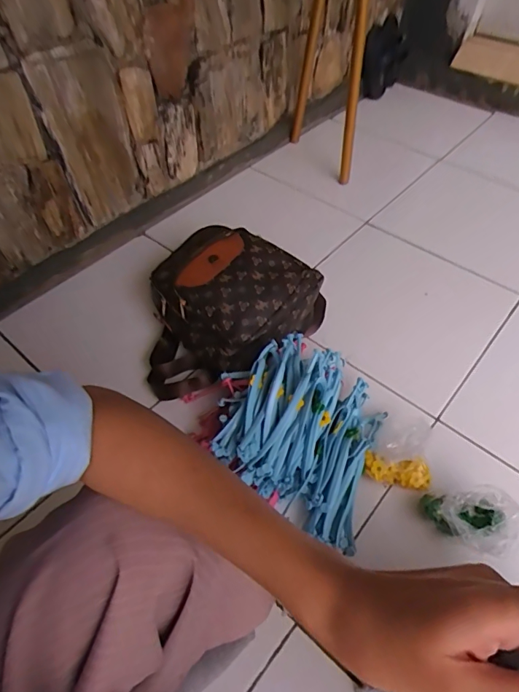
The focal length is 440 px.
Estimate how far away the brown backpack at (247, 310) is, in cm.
81.5
